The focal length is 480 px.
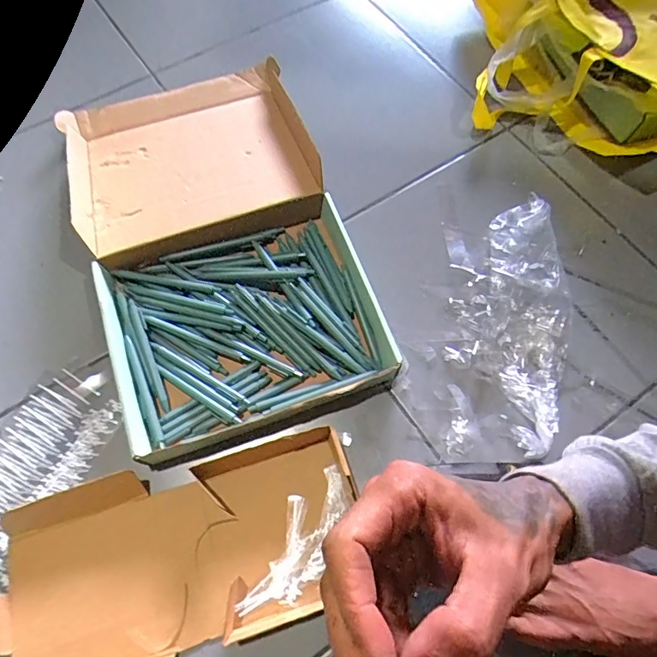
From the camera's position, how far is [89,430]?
1.773ft

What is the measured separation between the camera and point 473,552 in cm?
20.4

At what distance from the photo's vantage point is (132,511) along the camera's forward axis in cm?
50.3

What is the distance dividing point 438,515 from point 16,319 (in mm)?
582

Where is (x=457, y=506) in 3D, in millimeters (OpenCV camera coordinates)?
(59, 81, 217)

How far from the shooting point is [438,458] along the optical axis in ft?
1.745

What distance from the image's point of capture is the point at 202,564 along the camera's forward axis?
493mm

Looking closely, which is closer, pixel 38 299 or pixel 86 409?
pixel 86 409

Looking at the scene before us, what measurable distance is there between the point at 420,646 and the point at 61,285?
60.4 centimetres

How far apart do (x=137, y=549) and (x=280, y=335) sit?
0.271 m

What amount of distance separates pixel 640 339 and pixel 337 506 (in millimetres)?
418

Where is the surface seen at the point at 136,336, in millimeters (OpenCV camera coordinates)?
(-226, 9, 562)

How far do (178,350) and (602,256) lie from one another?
0.545m

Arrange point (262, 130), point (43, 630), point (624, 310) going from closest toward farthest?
point (43, 630) < point (624, 310) < point (262, 130)

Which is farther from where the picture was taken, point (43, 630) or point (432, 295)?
point (432, 295)

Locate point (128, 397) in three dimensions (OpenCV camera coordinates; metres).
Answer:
(-0.224, 0.078, 0.535)

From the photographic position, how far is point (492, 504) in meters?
0.227

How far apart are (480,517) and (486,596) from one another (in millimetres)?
37

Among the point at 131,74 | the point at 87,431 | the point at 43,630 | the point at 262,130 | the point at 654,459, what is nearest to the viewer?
the point at 654,459

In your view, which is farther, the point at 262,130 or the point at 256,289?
the point at 262,130

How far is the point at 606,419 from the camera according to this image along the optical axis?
0.546m

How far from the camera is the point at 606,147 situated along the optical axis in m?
0.654

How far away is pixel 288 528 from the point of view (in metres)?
0.513
